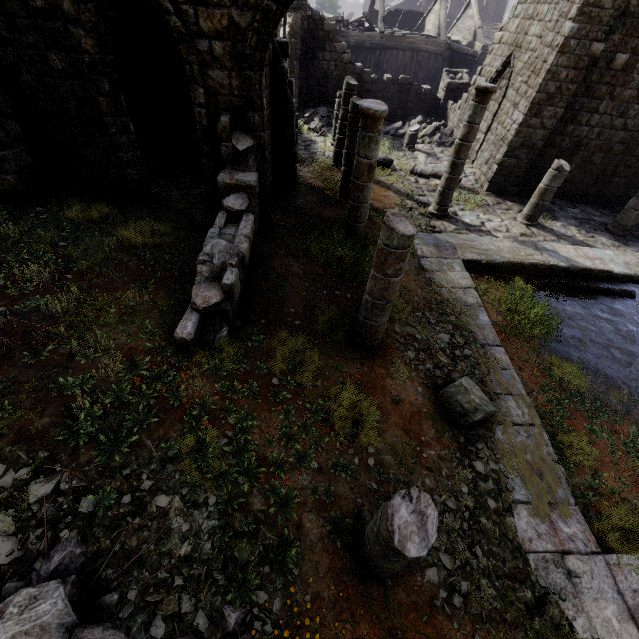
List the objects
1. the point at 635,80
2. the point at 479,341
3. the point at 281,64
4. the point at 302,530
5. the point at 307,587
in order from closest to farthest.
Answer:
the point at 307,587 < the point at 302,530 < the point at 479,341 < the point at 281,64 < the point at 635,80

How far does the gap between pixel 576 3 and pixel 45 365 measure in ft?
53.1

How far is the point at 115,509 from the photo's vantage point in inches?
136

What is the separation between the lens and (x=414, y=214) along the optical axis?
37.6 ft

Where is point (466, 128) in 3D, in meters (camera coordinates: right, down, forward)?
(4.43, -5.76, 9.62)

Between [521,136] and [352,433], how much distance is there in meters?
13.5

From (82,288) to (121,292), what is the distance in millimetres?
560

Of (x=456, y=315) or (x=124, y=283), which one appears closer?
(x=124, y=283)

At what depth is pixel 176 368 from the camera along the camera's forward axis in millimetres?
4574

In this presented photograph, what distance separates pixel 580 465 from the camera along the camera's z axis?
18.5 feet

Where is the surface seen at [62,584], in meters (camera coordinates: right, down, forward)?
(-2.29, 2.36, 2.85)

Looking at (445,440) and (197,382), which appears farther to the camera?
(445,440)

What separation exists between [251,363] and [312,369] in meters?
0.97

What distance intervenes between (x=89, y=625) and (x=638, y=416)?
9394 mm

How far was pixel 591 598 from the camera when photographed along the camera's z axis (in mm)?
4164

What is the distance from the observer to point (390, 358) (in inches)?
243

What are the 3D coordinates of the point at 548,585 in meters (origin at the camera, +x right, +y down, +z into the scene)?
(3.03, 3.52, 4.23)

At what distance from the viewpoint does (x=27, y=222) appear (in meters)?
6.29

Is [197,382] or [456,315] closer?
[197,382]

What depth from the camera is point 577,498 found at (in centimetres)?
520

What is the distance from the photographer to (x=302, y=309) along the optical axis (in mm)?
6406

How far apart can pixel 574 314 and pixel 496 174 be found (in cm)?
726

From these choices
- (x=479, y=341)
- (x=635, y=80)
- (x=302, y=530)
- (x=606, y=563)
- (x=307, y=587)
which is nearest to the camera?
(x=307, y=587)
